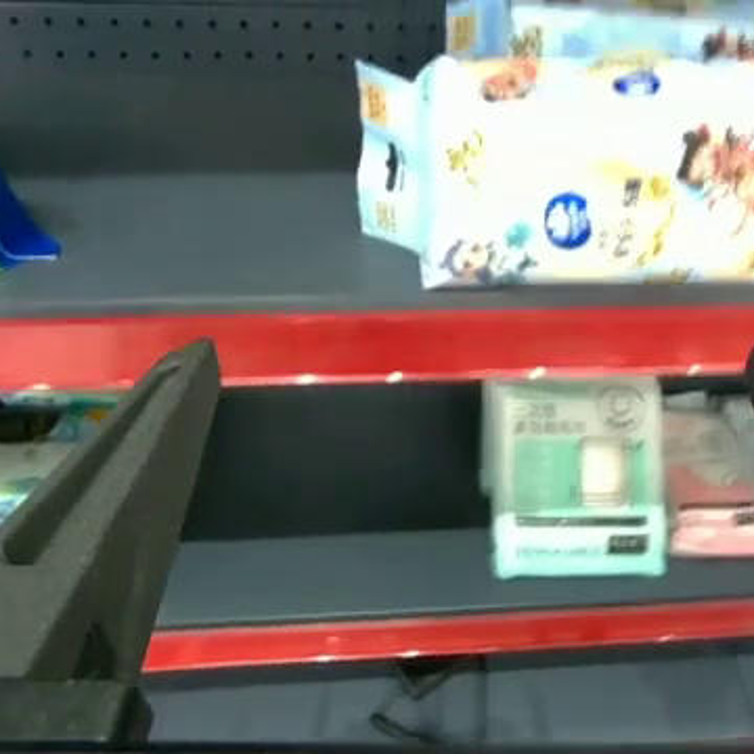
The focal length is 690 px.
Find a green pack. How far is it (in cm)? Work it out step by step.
Pixel: (572, 463)
Edges: (485, 482), (661, 475)
Size in pixels = sqrt((661 - 485)^2 + (482 - 475)^2) = 176 px
Real size: about 18.0 cm
Distance from the camera = focal length * real size / size in pixels = 690 * 18.0 / 176 = 70.6 cm
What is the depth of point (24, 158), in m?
0.455
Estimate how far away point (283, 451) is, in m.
0.765
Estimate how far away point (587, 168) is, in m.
0.336
